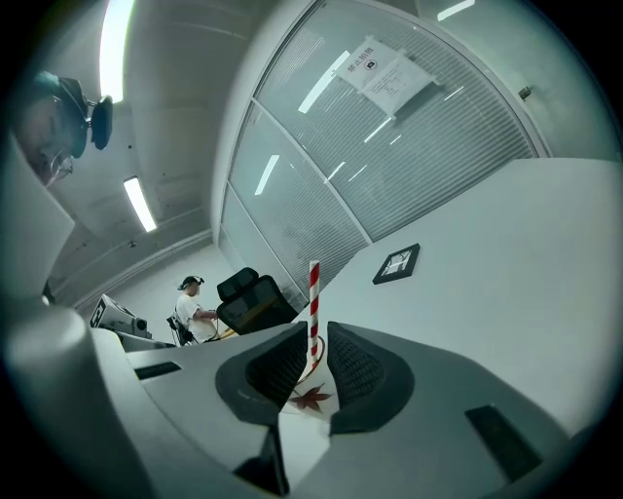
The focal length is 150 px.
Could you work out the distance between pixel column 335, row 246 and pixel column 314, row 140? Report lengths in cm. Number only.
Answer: 78.0
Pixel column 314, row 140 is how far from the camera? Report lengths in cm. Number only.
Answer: 86.5
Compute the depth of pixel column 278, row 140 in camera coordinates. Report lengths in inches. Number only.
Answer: 40.4
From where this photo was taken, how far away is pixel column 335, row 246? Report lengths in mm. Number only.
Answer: 1144
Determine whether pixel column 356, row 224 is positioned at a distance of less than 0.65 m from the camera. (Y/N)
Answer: N
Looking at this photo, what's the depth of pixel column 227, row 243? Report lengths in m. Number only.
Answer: 2.768
